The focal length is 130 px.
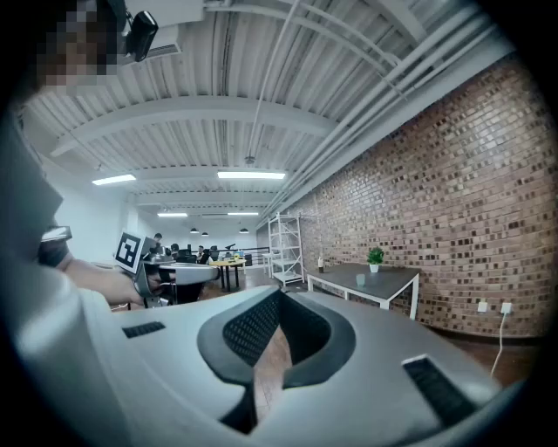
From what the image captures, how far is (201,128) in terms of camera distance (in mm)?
1642

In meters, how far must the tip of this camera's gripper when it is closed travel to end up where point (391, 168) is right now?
1.911

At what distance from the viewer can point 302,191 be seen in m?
3.412

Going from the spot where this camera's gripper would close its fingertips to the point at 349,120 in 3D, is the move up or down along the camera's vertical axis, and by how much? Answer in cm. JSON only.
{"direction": "up", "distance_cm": 125.3}

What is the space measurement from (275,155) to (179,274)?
2.805 m

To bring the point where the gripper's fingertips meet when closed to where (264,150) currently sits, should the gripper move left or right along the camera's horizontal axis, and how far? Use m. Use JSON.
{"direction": "left", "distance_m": 0.282}

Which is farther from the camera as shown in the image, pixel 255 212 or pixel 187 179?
pixel 255 212

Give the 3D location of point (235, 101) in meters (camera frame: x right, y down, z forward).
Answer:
(-0.509, -1.384, 1.192)

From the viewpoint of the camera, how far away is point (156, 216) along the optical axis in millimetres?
4008

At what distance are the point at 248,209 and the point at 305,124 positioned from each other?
160.50 inches

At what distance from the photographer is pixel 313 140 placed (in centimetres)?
216.2

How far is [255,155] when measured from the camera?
8.311 ft

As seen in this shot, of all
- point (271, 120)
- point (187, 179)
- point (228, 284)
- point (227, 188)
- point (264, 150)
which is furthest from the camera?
point (227, 188)

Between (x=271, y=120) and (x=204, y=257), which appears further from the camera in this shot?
(x=204, y=257)

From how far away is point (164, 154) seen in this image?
1957 mm

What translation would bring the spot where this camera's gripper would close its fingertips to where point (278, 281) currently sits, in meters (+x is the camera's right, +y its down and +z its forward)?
(-0.018, 1.719, 3.493)

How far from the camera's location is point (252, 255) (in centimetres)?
531.7

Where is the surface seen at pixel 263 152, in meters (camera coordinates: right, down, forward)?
(-0.312, -1.347, 2.445)

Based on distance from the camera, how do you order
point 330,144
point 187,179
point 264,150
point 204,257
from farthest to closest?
1. point 204,257
2. point 187,179
3. point 264,150
4. point 330,144

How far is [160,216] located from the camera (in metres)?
4.024

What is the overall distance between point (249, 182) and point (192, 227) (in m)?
2.905

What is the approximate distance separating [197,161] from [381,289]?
11.503 ft

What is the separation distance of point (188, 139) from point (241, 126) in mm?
973

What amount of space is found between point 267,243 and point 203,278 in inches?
193.46

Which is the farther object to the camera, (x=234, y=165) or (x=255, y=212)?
(x=255, y=212)

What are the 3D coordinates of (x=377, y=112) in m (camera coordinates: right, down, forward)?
(1.158, -1.280, 1.080)

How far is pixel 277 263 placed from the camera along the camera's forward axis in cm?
358.4
